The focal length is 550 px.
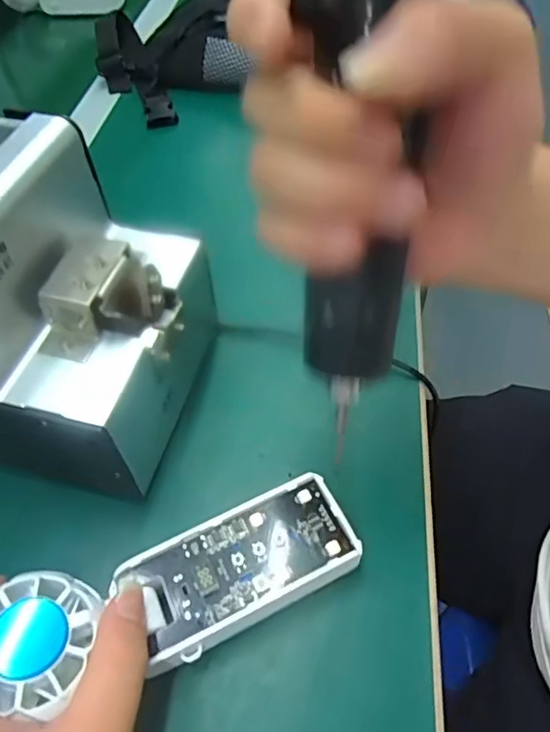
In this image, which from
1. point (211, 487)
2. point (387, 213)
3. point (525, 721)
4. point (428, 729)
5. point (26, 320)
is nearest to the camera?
point (387, 213)

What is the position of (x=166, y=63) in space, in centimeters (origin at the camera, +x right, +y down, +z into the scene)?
(-11.1, -31.1, 54.3)

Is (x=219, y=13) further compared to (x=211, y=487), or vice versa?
(x=219, y=13)

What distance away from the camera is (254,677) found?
24.7 cm

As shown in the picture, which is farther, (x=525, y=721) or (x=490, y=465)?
(x=490, y=465)

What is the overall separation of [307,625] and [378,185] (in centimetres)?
20.6

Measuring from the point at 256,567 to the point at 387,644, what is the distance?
7.3cm

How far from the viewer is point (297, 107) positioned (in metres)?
0.158

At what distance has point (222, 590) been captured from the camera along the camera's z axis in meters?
0.247

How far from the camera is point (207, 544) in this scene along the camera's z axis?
0.850ft

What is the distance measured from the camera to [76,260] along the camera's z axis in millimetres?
261

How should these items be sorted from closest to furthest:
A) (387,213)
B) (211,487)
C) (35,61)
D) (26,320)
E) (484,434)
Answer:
(387,213)
(26,320)
(211,487)
(484,434)
(35,61)

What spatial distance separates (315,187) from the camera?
160mm

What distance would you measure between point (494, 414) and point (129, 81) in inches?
20.17

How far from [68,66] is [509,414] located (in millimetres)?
730

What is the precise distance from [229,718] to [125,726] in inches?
2.12

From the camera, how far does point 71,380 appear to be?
25.1 centimetres

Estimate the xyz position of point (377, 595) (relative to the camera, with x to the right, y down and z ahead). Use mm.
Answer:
(51, 112, 278)

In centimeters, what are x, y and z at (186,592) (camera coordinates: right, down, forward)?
(-3.9, 9.9, 24.8)

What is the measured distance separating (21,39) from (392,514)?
32.24 inches

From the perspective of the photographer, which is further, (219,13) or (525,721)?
(219,13)

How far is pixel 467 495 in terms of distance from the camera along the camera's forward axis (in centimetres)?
52.6

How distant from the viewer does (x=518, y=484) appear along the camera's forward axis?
0.517 metres
